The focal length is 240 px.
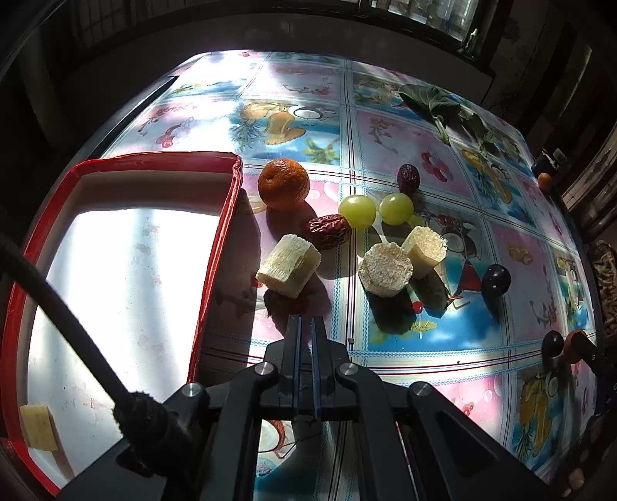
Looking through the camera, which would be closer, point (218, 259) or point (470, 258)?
point (218, 259)

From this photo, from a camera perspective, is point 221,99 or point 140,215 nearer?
point 140,215

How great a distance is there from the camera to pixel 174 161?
15.6 cm

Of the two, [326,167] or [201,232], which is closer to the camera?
[201,232]

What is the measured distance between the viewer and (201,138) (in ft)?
0.68

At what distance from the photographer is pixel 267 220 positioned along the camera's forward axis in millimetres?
165

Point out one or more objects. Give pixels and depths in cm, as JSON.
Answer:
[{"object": "wrinkled red date", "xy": [330, 231], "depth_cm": 14.5}, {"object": "darker date", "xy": [408, 177], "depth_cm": 17.8}, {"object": "dark plum", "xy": [496, 281], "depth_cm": 14.0}, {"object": "mandarin", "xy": [284, 184], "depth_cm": 14.6}, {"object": "tabletop", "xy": [386, 126], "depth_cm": 24.5}, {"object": "red tray", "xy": [216, 246], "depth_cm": 11.9}]

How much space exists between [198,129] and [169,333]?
21.4 cm

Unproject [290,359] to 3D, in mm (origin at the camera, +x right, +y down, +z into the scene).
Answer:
(-6, 36, 82)

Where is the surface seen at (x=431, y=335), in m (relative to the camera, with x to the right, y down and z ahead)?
(0.083, 0.050, 0.137)

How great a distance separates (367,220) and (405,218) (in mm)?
32

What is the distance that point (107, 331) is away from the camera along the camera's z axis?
112mm

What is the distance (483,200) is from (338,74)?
305 mm

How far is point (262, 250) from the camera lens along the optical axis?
0.505 ft

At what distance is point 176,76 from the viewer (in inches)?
11.57

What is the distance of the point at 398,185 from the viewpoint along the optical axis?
18.8 centimetres

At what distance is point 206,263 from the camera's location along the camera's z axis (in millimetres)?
143

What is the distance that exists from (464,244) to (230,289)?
0.624ft
